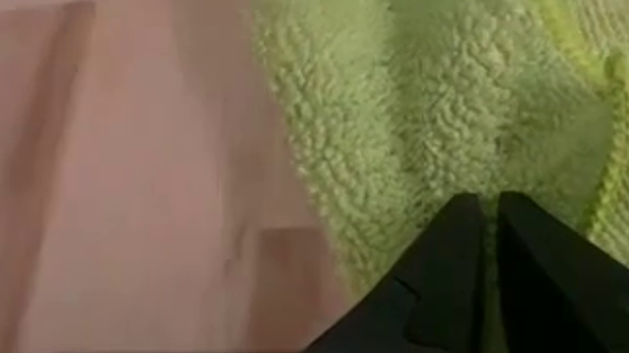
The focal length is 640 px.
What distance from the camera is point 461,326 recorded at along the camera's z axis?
6.3cm

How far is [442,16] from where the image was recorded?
0.121 metres

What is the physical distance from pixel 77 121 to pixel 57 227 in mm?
22

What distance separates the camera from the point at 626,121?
0.105 m

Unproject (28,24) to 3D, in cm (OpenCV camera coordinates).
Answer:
(-6.4, -3.5, 15.4)

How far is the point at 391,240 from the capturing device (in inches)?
4.38

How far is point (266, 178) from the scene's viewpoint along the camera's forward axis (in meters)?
0.124

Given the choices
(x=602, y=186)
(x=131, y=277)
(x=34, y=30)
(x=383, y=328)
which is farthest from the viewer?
(x=34, y=30)

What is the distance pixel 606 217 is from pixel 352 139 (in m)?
0.048

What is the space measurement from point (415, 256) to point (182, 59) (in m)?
0.078

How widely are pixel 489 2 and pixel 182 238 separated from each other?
7.3cm

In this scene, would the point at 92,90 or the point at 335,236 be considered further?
the point at 92,90

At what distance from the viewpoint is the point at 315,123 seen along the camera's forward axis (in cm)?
12.2

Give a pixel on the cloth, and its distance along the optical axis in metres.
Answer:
(481, 112), 0.112 metres

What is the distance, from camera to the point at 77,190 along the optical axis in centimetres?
13.5

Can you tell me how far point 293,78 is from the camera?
0.415 feet

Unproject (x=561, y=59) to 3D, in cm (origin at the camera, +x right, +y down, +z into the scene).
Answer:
(4.6, -2.2, 11.2)

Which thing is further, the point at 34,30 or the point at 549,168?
the point at 34,30
